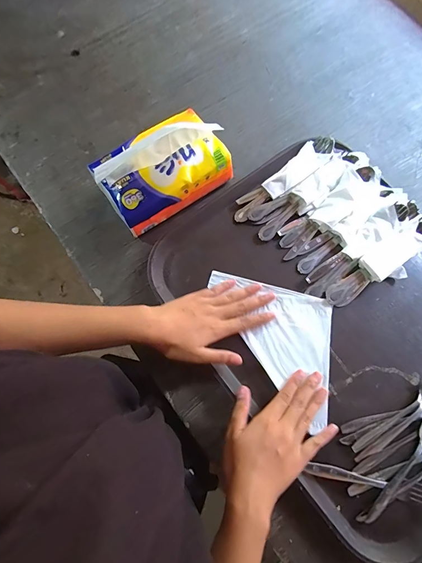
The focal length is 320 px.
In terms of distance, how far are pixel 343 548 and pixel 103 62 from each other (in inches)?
32.38

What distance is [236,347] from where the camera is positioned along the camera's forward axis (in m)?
0.43

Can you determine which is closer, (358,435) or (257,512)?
(257,512)

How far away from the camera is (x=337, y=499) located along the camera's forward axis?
0.38 m

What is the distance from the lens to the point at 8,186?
58.48 inches

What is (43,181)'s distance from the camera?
1.724ft

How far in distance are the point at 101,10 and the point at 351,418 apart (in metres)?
0.81

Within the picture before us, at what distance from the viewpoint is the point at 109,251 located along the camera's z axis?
0.49 meters

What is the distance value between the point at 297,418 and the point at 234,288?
0.18 metres

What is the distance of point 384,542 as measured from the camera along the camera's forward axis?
1.181 feet

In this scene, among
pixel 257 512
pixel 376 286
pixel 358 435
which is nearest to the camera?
pixel 257 512

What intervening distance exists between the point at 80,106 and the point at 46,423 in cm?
55.3

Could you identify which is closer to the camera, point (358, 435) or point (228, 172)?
point (358, 435)

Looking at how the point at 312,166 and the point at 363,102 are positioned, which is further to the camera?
the point at 363,102

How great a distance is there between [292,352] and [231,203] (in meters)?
0.24

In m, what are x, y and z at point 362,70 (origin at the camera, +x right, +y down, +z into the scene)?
(0.266, -0.369, 0.563)

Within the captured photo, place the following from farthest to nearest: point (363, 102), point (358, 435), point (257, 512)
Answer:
point (363, 102)
point (358, 435)
point (257, 512)

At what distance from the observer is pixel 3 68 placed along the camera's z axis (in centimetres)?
60.8

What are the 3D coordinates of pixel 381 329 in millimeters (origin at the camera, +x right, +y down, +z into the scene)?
(231, 65, 427)

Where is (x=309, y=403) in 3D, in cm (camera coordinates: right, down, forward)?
(12.4, 15.2, 39.4)

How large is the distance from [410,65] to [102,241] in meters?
0.61

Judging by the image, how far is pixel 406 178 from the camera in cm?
50.3

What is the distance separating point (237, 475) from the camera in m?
0.33
